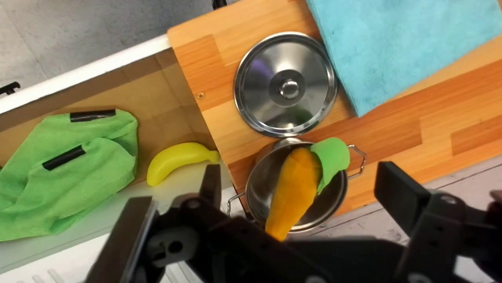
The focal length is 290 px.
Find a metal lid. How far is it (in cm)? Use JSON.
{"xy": [288, 74], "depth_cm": 26.2}
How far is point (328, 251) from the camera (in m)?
0.09
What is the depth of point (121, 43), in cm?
79.8
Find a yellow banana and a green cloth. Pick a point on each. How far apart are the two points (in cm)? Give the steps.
Yellow banana: pixel (178, 159), depth ≈ 36.7 cm
Green cloth: pixel (90, 173), depth ≈ 32.6 cm
Gap across the image ≈ 9.0 cm
Depth gap = 36.7 - 32.6 = 4.1 cm
Distance = √(gap across the image² + depth gap²) = √(9.0² + 4.1²) = 9.9 cm
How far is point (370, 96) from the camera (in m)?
0.27
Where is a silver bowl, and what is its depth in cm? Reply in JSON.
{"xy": [331, 201], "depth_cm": 28.4}
